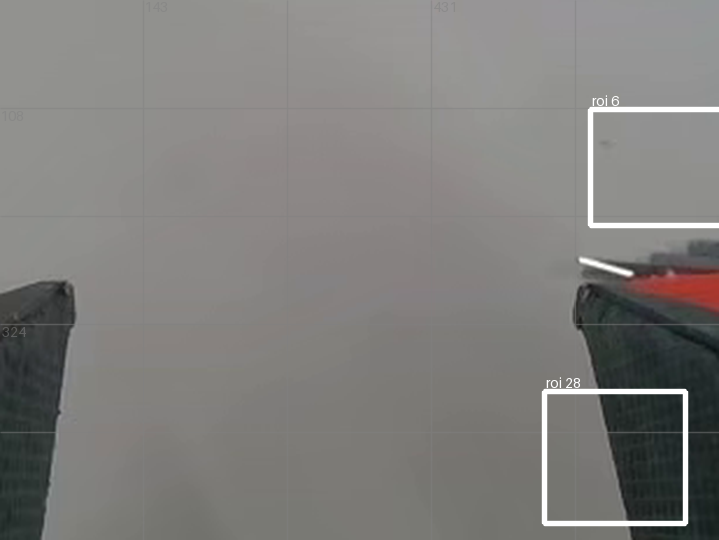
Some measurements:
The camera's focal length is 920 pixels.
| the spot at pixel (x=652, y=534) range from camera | 9.0 centimetres |
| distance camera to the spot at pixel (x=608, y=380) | 10.2 centimetres |
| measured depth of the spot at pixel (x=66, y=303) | 9.8 centimetres |
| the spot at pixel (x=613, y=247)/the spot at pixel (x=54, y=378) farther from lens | the spot at pixel (x=613, y=247) |
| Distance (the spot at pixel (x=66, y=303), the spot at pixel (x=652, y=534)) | 6.4 centimetres |
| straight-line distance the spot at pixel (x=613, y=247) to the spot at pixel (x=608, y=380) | 11.8 centimetres |
